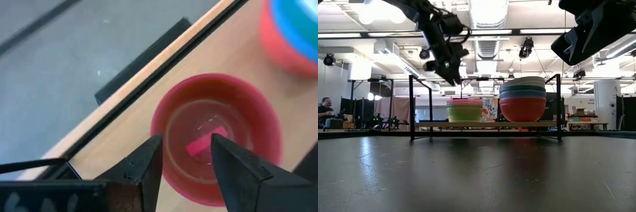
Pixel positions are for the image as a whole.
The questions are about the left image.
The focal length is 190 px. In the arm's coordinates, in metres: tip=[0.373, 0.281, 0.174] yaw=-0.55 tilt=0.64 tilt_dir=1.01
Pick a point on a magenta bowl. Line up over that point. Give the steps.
Magenta bowl: at (265, 126)
Spot straight below the gripper: (178, 152)
Offset right in the picture ~ 0.082 m
Offset up in the picture ~ 0.022 m
Picture right, in the arm's axes = (cos(yaw), sin(yaw)) = (cos(-0.55), sin(-0.55)) = (0.853, -0.523)
Picture up, in the arm's axes = (-sin(yaw), cos(yaw)) = (0.523, 0.853)
Move = offset right * picture right + offset up * picture up = 0.082 * (0.853, -0.523) + 0.022 * (0.523, 0.853) = (0.081, -0.024) m
Target = tip + move = (0.373, 0.281) + (0.081, -0.024) = (0.454, 0.257) m
Length of the move = sqrt(0.081**2 + (-0.024)**2) = 0.084 m
Lined up to begin with (within 0.02 m)? 0.084 >= 0.02, so no
